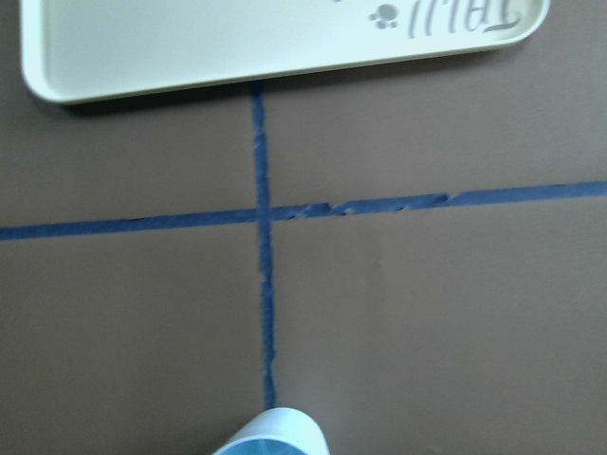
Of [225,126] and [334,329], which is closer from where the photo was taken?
[334,329]

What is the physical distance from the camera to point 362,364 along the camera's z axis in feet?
0.98

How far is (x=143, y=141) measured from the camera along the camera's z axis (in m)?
0.33

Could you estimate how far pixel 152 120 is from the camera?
328 millimetres

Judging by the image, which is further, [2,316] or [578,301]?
[2,316]

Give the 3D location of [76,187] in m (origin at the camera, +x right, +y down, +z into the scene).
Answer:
(-0.170, -0.029, 0.327)

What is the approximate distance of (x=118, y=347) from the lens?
0.31m

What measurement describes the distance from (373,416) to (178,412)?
13.4cm

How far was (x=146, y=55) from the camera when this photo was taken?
0.33m

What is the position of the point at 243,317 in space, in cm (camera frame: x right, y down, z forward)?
(-4.3, 6.4, 30.8)

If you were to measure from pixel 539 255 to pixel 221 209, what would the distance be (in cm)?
22.2

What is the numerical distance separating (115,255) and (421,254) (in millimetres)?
219

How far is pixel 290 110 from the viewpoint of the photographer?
320 mm

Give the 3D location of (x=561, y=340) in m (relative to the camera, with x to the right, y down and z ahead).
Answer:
(0.170, 0.076, 0.290)

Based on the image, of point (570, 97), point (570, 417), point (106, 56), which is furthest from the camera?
point (106, 56)

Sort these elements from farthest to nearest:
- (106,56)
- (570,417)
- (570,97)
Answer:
1. (106,56)
2. (570,97)
3. (570,417)

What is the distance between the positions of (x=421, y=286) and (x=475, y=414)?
90mm

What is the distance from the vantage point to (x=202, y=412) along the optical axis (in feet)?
1.00

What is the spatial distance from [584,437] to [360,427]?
0.474 ft

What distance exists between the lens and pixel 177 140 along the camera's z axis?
32.5 cm

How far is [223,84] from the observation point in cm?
32.6

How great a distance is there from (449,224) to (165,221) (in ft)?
0.66

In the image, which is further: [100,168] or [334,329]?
[100,168]
